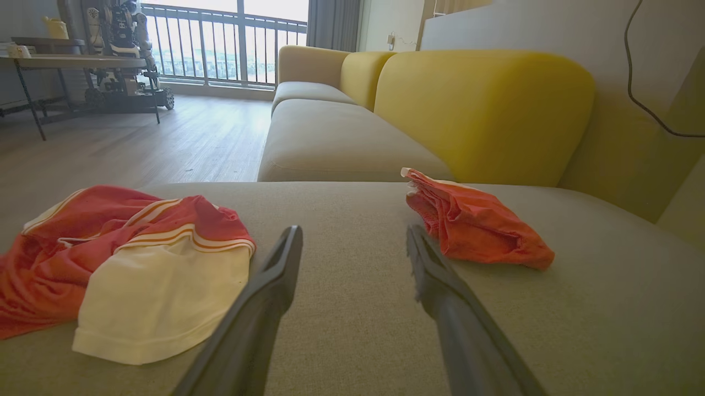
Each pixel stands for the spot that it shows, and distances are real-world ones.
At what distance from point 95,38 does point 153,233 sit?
9.957 ft

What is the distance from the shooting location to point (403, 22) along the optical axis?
2045 mm

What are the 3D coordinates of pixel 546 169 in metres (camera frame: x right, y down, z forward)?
(0.584, -0.122, 0.804)

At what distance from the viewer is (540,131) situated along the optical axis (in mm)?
741

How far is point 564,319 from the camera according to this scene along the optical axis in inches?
11.04

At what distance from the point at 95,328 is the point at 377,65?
73.89 inches

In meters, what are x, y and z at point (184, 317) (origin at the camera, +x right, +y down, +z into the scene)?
(-0.142, 0.091, 0.222)

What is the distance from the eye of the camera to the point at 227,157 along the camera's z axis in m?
1.642

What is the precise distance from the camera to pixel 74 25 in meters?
2.300

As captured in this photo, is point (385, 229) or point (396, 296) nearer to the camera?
point (396, 296)

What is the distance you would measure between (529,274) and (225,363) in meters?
0.369

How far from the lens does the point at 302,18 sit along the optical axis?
11.355 ft

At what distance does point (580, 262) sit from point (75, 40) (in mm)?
3493

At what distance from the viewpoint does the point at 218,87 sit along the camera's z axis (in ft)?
11.395

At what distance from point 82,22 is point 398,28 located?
9.591ft

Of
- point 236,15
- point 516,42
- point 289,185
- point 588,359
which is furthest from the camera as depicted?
point 236,15

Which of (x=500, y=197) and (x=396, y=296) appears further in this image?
(x=500, y=197)

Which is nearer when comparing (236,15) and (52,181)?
(52,181)

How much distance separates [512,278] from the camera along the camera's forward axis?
0.320 m

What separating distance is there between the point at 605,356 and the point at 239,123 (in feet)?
8.759

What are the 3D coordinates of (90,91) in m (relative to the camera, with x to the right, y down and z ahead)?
(-2.290, -1.039, 2.219)

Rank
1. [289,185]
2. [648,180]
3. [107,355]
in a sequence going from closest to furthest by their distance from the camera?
[107,355] → [289,185] → [648,180]

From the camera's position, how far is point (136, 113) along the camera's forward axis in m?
2.352
